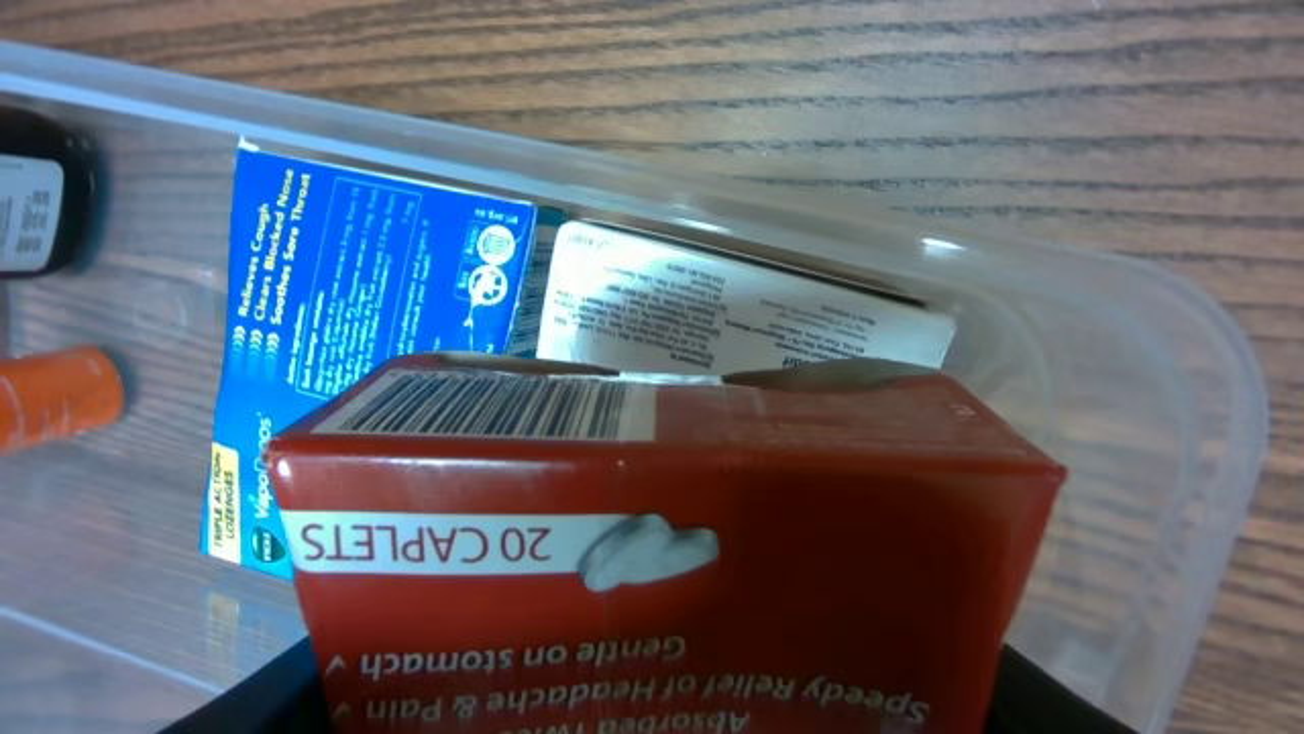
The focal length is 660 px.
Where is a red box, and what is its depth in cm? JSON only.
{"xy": [614, 553], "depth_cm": 5.5}
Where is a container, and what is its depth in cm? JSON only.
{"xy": [1103, 353], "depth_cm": 16.0}
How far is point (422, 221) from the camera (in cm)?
15.2
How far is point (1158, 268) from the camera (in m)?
0.15
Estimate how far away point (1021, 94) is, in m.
0.15
